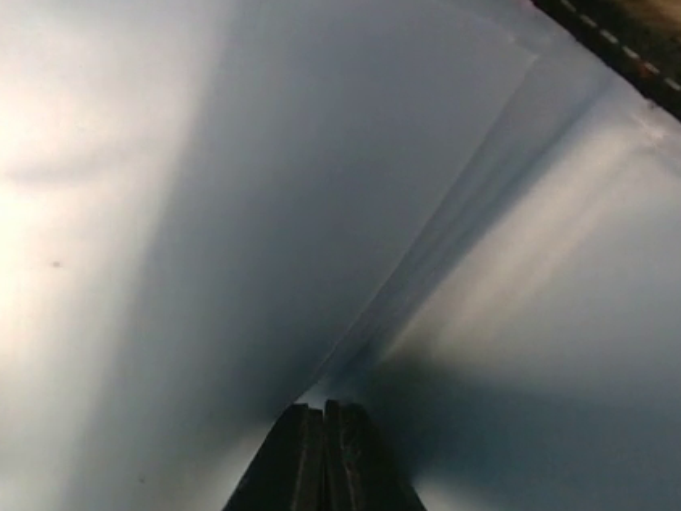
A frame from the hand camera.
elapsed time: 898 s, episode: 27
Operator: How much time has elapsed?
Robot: 898 s
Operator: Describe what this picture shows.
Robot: A dark gripper points at a crease in a pale, slightly shiny sheet-like surface, with a dark dashed edge at the top right.
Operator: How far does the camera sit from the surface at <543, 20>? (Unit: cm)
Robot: Roughly 7.5 centimetres from the viewpoint.
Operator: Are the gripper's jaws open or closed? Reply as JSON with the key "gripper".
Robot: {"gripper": "closed"}
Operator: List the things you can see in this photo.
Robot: A pale, folded sheet-like material, the dark tips of the gripper, and a dark strip with light stitch-like dashes in a corner.
